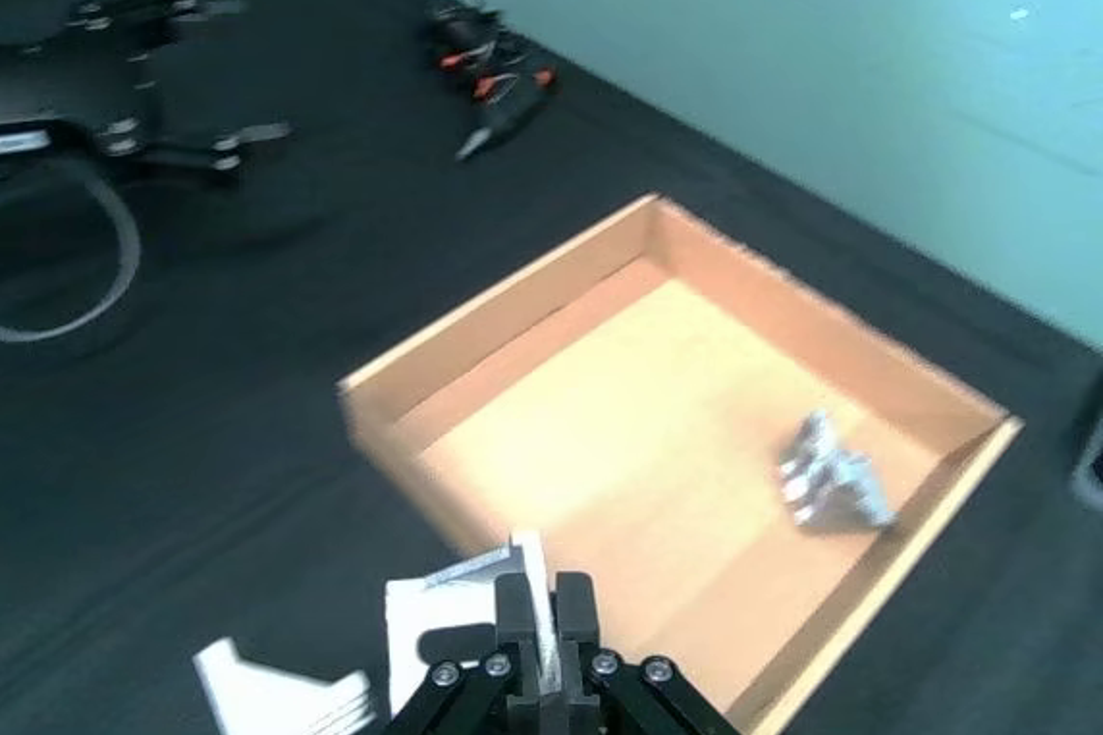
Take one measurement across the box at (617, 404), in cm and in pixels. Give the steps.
True span ≈ 20.2 cm
Opposite edges: (465, 304), (895, 587)
Apparent span = √((895 - 465)² + (587 - 304)²) = 515 px
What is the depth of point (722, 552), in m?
0.312
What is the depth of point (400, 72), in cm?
56.7
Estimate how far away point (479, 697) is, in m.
0.125
